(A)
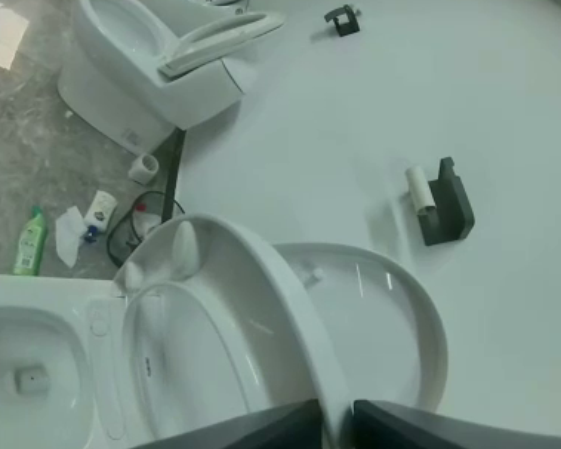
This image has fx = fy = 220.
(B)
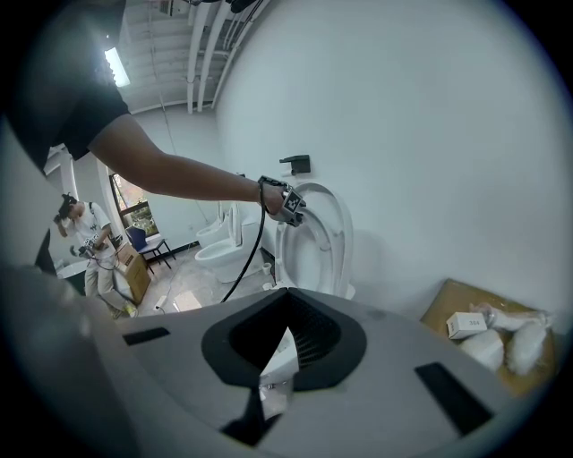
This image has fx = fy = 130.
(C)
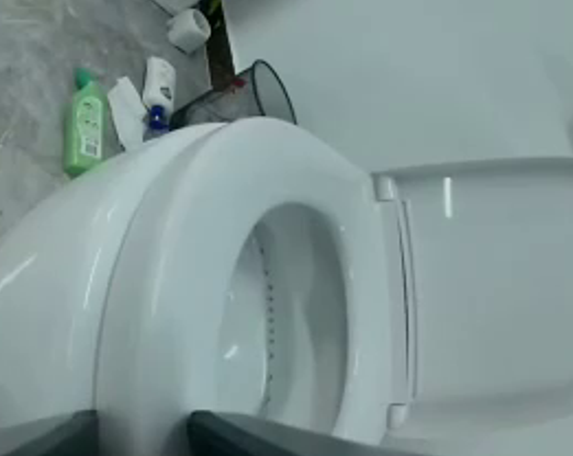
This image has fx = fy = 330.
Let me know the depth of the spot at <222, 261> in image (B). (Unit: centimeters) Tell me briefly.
Roughly 130.4 cm from the viewpoint.
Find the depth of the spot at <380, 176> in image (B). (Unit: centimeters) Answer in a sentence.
It's 46.7 cm away.
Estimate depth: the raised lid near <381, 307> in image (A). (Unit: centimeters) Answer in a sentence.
The camera is 29.4 cm from the raised lid near <381, 307> in image (A).
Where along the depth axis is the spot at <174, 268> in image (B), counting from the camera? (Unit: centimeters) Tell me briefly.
Roughly 175.6 cm.
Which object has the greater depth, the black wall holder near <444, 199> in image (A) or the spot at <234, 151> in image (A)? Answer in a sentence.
The more distant is the spot at <234, 151> in image (A).
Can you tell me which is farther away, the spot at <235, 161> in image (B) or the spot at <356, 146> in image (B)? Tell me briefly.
Looks like the spot at <235, 161> in image (B).
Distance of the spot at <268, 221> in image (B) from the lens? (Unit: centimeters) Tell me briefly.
147.6 cm, roughly.
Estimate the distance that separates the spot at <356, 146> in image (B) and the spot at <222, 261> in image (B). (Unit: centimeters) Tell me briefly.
Around 145.7 cm, point to point.
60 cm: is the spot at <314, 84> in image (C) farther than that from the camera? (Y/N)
Y
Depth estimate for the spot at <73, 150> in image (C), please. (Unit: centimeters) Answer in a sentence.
Its depth is about 50.7 cm.
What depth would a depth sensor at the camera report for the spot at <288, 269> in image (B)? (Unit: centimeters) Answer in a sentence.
That's 76.8 cm.
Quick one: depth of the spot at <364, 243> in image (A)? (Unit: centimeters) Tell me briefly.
Somewhere near 54.8 cm.
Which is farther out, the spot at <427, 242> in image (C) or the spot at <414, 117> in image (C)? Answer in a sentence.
The spot at <414, 117> in image (C) lies farther out.
